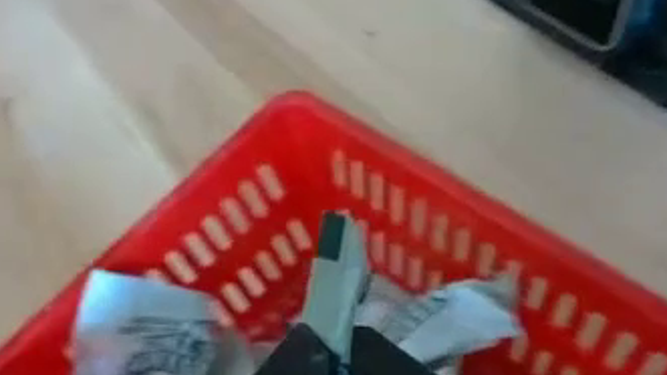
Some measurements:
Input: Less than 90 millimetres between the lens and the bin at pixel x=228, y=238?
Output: No.
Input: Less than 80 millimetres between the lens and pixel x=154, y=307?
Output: No.
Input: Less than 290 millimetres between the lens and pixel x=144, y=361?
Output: Yes.
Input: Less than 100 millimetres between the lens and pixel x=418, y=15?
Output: No.
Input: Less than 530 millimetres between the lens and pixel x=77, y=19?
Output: Yes.
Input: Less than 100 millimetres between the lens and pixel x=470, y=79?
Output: No.
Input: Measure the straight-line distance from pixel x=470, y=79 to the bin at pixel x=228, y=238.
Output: Straight line: 116 millimetres.
